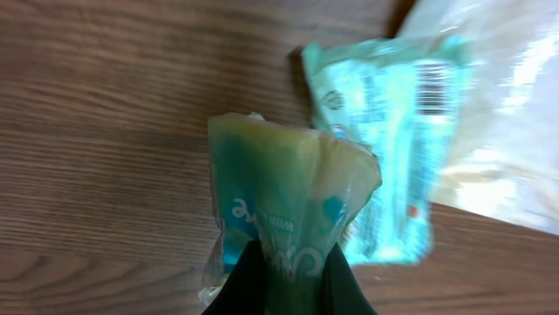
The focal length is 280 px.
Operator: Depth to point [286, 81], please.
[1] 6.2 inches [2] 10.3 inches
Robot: 1
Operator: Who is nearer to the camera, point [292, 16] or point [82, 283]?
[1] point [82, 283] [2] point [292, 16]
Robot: 2
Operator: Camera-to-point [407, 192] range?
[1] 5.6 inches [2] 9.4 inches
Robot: 1
